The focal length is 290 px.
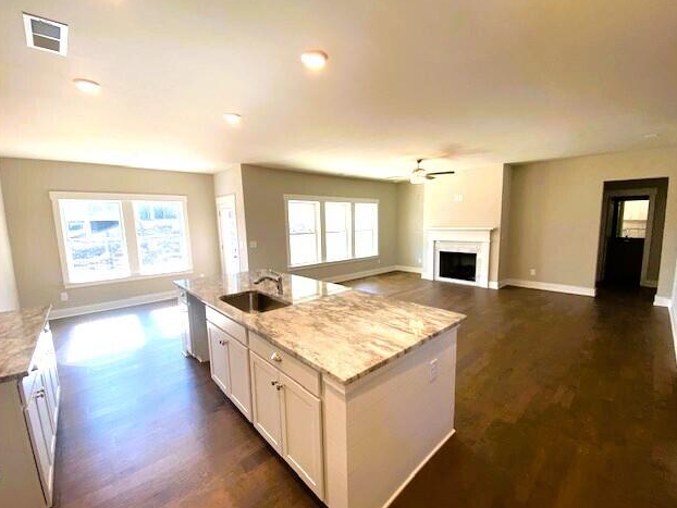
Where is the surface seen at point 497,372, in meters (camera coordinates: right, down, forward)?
(1.57, 1.17, 2.88)

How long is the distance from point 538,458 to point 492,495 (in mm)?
482

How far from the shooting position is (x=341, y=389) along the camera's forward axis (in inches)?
49.8

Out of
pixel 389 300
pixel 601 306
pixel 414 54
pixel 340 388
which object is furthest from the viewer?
pixel 601 306

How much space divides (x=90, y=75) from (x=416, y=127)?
2973 millimetres

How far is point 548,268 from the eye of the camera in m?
5.98

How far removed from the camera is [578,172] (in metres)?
5.47

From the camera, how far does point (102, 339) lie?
12.8 feet

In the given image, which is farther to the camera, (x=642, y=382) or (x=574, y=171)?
(x=574, y=171)

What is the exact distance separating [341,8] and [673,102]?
11.1ft

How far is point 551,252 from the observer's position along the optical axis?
5903 mm

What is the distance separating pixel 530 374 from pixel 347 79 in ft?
10.2

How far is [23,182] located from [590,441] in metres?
7.42

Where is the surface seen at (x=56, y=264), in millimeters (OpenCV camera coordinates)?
(-4679, 179, 4801)

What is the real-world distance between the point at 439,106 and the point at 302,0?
69.3 inches

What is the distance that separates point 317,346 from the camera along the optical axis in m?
1.52

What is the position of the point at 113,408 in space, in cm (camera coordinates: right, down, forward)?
(-189, 130, 244)

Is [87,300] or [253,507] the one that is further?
[87,300]

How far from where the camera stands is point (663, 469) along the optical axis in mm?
1749

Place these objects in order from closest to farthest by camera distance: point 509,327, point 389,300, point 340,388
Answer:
point 340,388, point 389,300, point 509,327

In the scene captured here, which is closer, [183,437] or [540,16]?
[540,16]

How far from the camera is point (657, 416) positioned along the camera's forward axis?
7.26ft

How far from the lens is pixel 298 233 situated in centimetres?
663
